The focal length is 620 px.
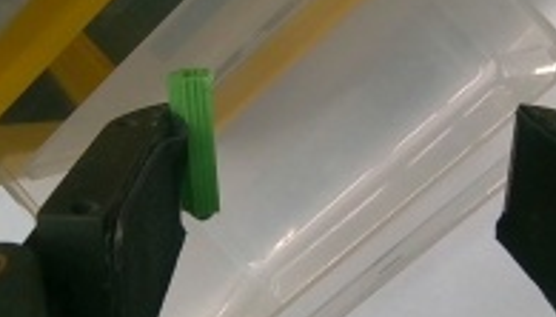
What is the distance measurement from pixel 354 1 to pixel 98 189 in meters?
0.268

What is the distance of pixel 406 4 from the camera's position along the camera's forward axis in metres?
0.322

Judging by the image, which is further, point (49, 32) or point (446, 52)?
point (446, 52)

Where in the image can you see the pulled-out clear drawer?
(363,87)

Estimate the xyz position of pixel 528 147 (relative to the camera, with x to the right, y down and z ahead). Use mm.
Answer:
(40, -2, 98)

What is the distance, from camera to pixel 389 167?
33.2 cm

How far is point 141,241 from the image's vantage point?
84 mm

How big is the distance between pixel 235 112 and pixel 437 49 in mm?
114

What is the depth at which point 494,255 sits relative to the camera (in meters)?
0.325

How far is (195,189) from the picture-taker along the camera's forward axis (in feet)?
0.357

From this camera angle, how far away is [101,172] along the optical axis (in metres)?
0.085

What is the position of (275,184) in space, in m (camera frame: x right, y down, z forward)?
(-0.002, 0.014, 0.344)

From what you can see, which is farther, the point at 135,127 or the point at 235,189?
the point at 235,189

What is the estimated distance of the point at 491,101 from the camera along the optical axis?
0.318 meters

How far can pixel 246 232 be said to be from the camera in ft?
1.148

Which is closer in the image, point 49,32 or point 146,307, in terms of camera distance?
point 146,307

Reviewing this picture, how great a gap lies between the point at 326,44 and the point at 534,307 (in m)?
0.176

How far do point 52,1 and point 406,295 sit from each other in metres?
0.260
